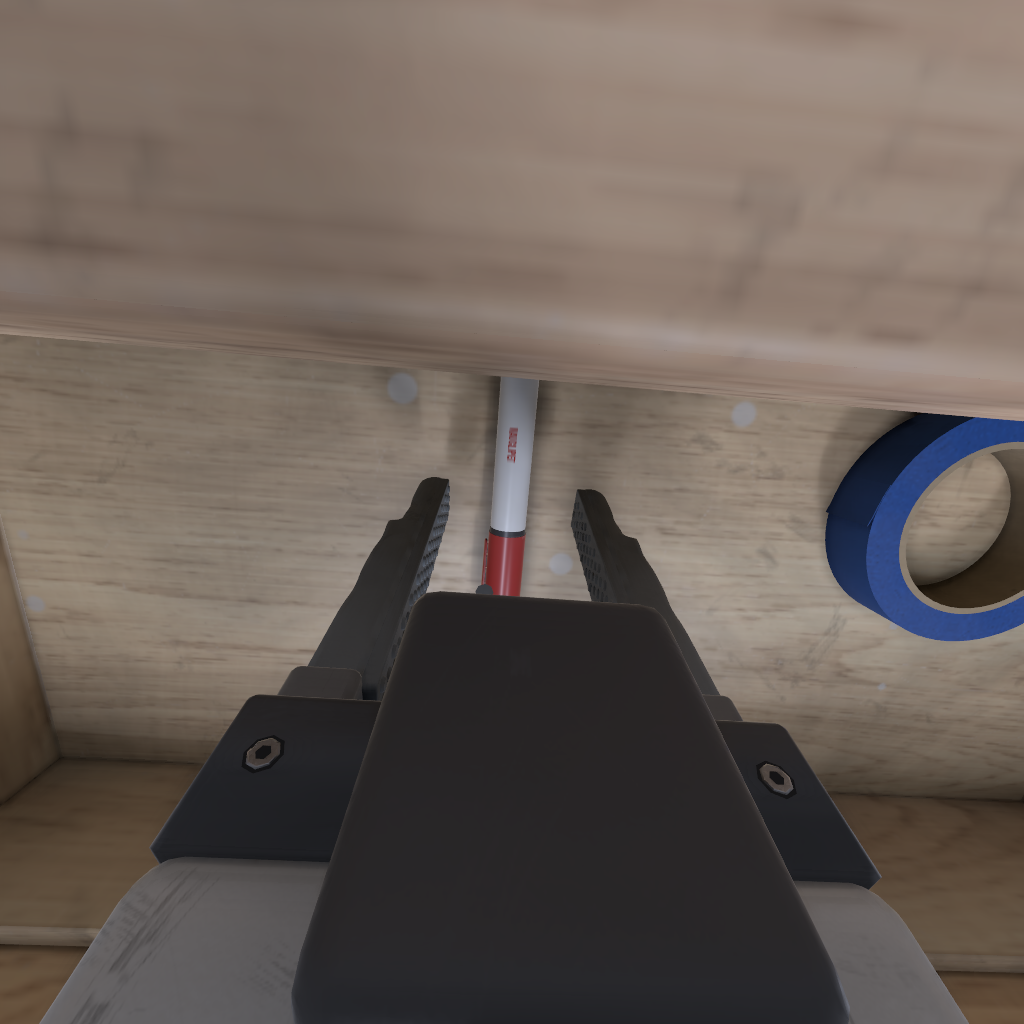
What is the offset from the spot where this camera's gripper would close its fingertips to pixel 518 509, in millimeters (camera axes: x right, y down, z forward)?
(3, 3, 19)

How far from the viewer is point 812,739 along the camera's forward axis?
0.246 meters

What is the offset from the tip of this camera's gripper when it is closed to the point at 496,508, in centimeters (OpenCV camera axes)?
(-0.7, 0.2, 2.1)

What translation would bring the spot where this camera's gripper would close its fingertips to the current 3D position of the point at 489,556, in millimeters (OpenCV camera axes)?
(-11, 26, 28)

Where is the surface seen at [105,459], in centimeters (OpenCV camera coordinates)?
(-19.3, -2.5, 19.4)

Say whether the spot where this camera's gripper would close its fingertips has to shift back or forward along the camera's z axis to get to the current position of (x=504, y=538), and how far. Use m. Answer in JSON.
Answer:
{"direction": "forward", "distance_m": 0.021}

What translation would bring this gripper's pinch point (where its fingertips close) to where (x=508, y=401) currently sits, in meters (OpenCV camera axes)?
(-0.001, -0.043, 0.007)

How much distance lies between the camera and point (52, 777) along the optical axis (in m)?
0.227

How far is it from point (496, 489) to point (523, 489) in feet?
0.041

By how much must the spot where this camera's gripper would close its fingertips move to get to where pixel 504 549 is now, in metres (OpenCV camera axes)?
(-0.003, 0.022, 0.023)

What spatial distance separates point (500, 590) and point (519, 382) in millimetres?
96

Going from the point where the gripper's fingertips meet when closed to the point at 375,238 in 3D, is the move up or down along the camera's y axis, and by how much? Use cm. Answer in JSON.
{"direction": "up", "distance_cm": 1.9}

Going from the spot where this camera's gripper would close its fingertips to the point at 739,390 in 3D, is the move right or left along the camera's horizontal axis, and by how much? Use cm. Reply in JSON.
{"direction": "right", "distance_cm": 3.6}

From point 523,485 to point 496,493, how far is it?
1.3 centimetres

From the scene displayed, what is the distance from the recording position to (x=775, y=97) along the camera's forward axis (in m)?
0.032

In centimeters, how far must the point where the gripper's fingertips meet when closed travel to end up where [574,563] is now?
6.3

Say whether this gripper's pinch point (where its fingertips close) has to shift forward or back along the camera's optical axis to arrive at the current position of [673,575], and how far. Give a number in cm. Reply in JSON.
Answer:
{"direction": "forward", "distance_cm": 4.7}

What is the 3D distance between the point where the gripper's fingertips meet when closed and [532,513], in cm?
3.9

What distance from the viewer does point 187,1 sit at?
0.030 m

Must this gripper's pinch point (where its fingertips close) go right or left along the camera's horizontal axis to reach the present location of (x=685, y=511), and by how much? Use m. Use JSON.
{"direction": "right", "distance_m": 0.088}
